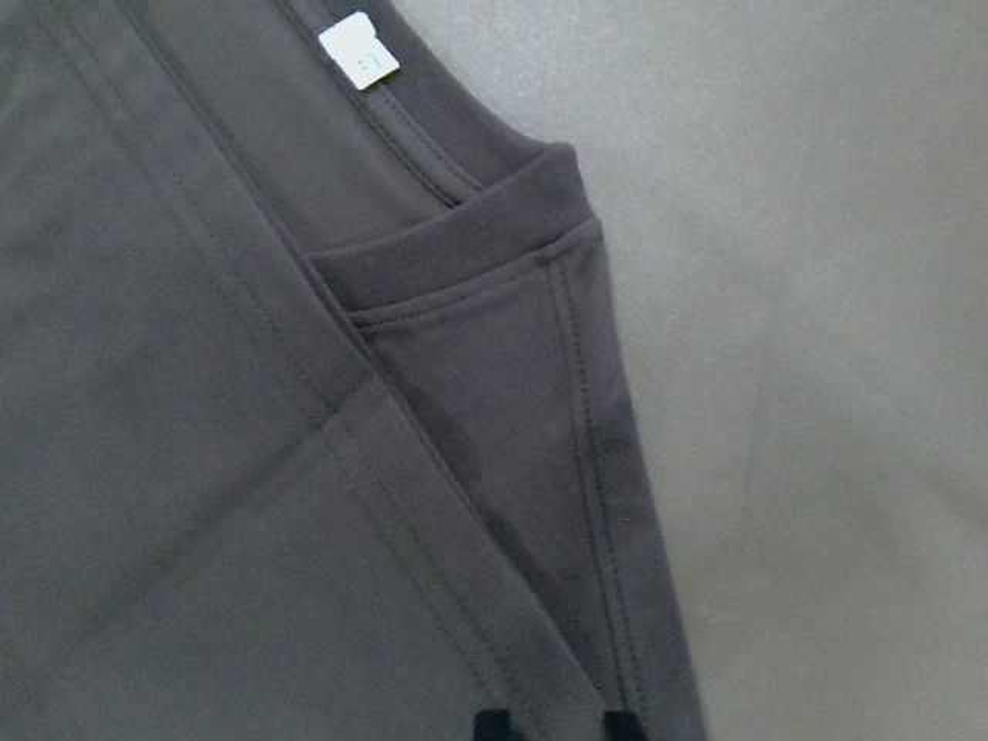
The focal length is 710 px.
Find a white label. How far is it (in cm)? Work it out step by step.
Pixel: (365, 60)
Opposite edges: (338, 64), (377, 39)
Size in the image = √((377 - 338)² + (64 - 39)²) = 46 px
Real size ≈ 1.2 cm
Depth = focal length · real size / size in the image = 710 · 1.2 / 46 = 18.5 cm
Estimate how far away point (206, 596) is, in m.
0.179
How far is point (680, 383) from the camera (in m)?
0.166
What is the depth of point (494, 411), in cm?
17.2
